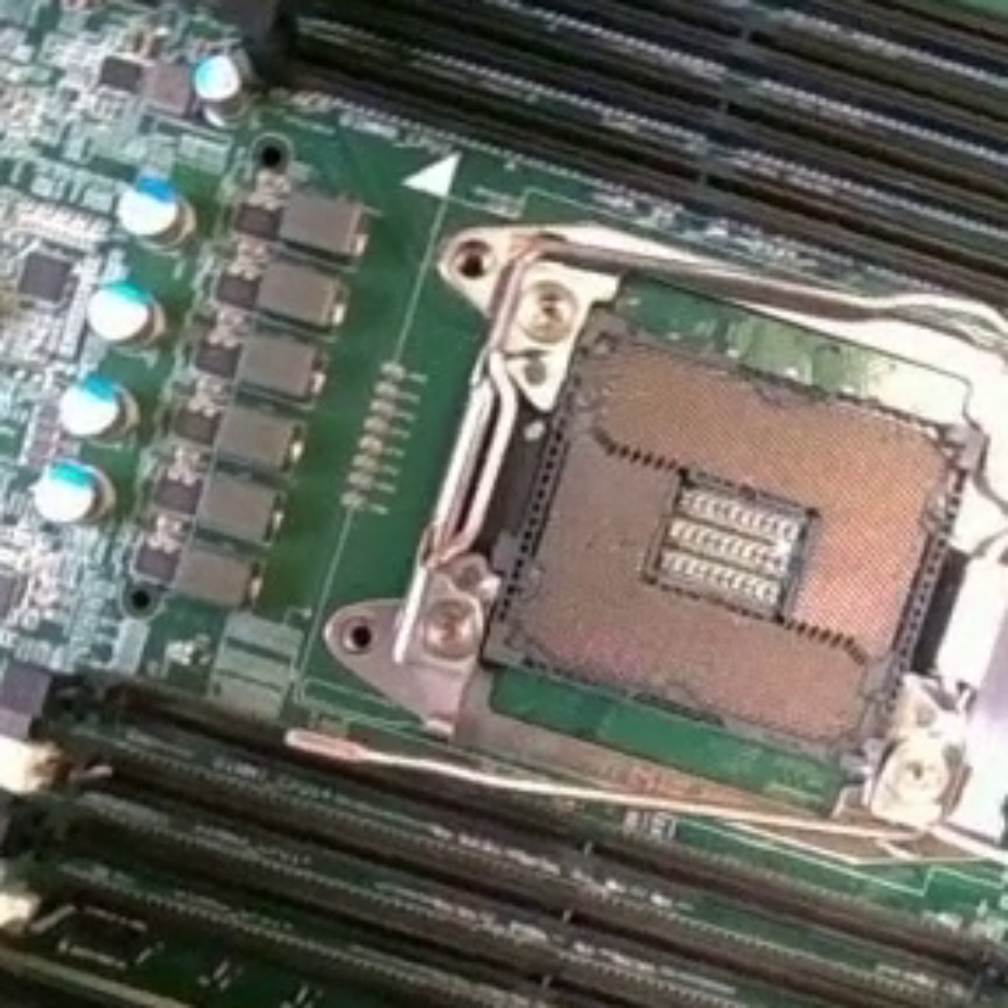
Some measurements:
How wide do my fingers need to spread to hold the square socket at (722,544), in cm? 5.8 cm
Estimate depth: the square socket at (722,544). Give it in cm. 19.7 cm
